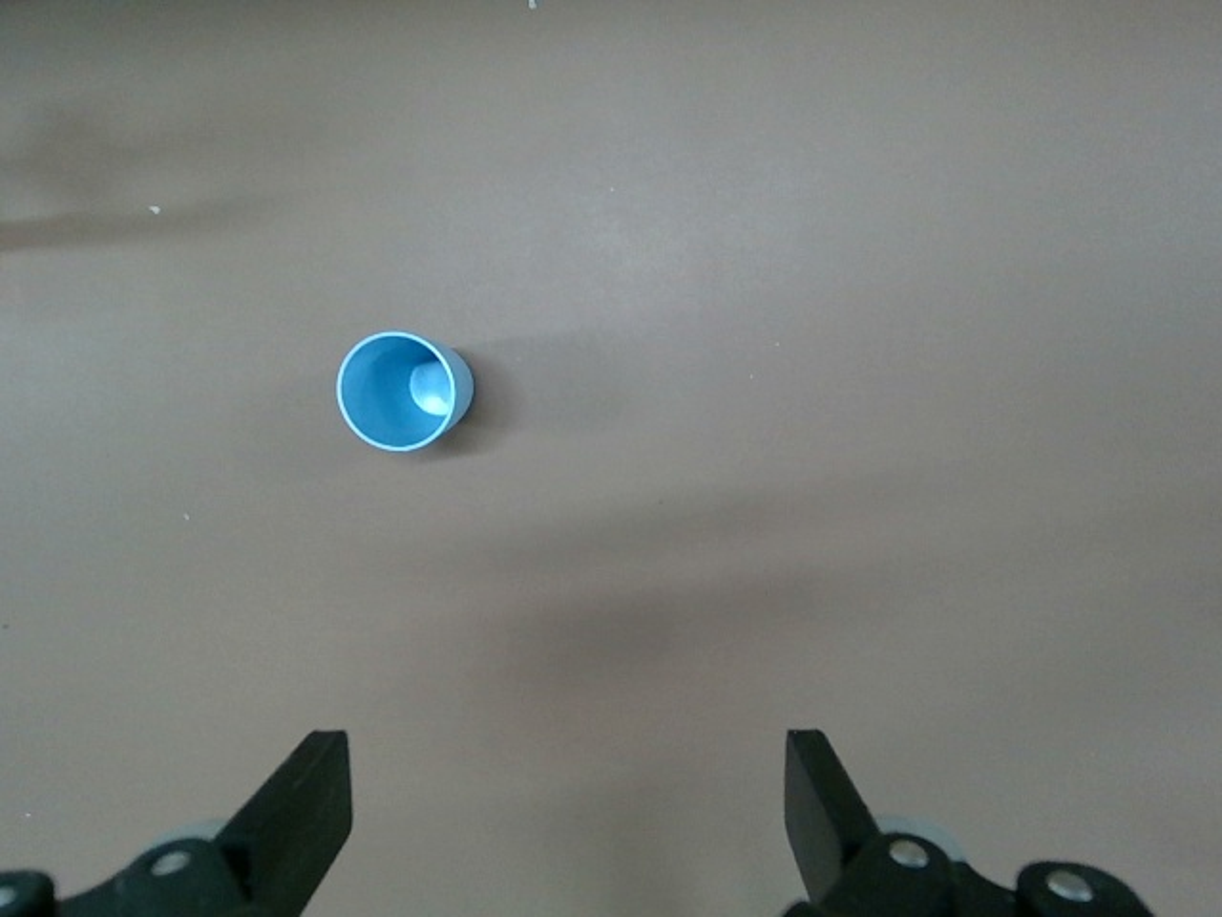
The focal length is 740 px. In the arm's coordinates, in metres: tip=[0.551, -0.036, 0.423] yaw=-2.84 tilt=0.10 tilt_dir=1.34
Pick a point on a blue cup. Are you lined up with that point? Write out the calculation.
Blue cup: pixel (405, 386)
Going straight down, the gripper lands at: (631, 451)
Gap right in the image ~ -0.173 m
Gap up in the image ~ 0.055 m
Image right, in the arm's axes = (cos(yaw), sin(yaw)) = (cos(-2.84), sin(-2.84)) = (-0.955, -0.297)
Image up, in the arm's axes = (-sin(yaw), cos(yaw)) = (0.297, -0.955)
Move = gap right * image right + gap up * image up = -0.173 * (-0.955, -0.297) + 0.055 * (0.297, -0.955) = (0.182, -0.001) m
Target = tip + move = (0.551, -0.036) + (0.182, -0.001) = (0.733, -0.037) m
Distance to move = sqrt(0.182**2 + (-0.001)**2) = 0.182 m
Lined up (within 0.02 m)? 0.182 >= 0.02, so no
